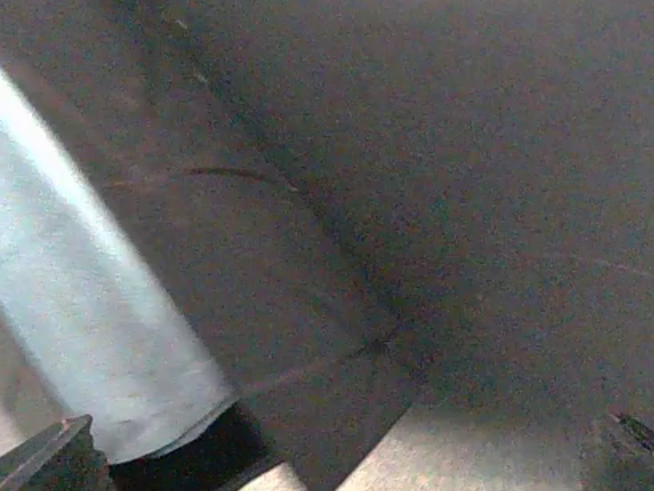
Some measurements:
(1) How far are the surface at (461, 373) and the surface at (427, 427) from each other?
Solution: It comes to 1.4 cm.
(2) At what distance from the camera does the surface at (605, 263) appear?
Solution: Roughly 12.3 cm.
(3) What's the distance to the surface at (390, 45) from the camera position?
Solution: Approximately 13.0 cm.
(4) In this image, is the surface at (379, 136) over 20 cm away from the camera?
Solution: No.
